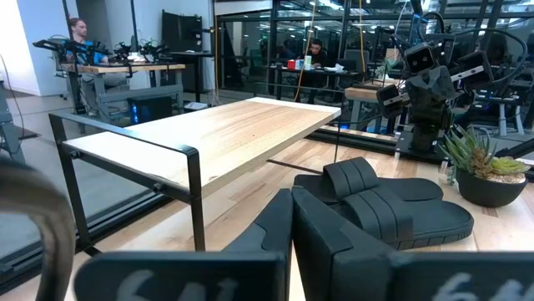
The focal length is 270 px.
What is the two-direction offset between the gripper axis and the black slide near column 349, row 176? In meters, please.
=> 0.126 meters right and 0.141 meters down
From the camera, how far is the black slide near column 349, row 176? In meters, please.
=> 0.462 meters
